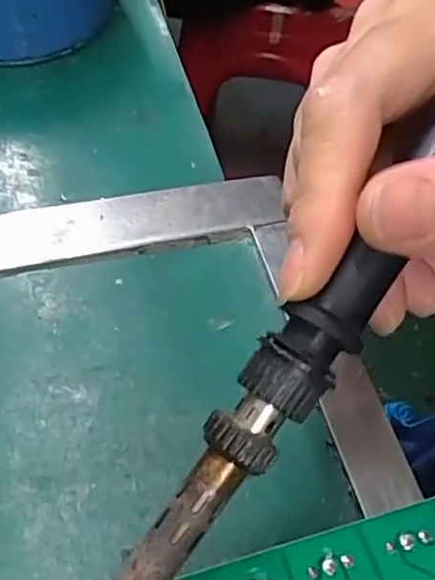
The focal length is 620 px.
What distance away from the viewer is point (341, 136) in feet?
0.465

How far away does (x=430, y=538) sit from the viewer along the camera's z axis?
0.565 ft

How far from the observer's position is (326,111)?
0.143 m

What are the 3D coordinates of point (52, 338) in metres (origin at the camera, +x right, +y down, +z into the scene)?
(-0.072, 0.021, 0.265)

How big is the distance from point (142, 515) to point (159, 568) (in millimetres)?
82

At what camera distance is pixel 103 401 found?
0.249m

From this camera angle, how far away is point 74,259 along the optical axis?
284 millimetres

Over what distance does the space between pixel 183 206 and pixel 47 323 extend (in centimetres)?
8.7

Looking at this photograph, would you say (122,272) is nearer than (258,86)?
Yes

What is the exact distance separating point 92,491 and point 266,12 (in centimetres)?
88.5

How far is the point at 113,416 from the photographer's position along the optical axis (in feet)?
0.809

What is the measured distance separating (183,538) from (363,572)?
0.054 m

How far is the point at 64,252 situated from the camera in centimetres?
28.6

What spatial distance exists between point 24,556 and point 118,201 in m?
0.164

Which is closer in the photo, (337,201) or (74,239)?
(337,201)

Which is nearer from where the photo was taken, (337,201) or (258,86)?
(337,201)

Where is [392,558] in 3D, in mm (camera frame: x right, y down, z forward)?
(48, 74, 169)

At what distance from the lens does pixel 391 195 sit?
133mm

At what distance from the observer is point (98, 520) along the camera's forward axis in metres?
0.222

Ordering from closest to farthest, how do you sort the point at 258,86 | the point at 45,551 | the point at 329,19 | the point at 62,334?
the point at 45,551 < the point at 62,334 < the point at 329,19 < the point at 258,86

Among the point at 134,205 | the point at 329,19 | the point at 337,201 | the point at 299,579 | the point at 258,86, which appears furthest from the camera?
the point at 258,86

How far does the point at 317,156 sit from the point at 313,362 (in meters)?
0.047

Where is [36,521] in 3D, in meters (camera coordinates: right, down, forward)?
(-0.067, 0.086, 0.220)
